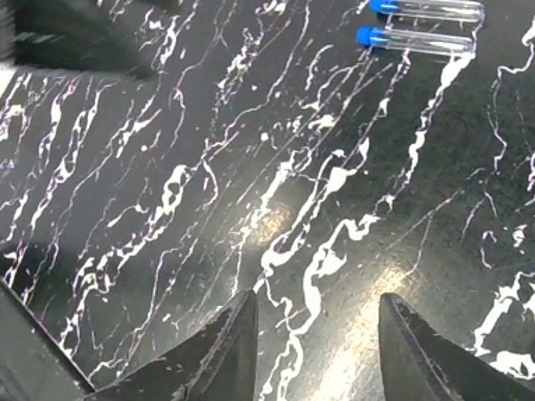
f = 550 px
Q1. What is the separation between the fingertips and the blue-capped test tube at pixel (391,4)?
[A] 95.3 cm [B] 55.1 cm [C] 31.8 cm
A1. [C] 31.8 cm

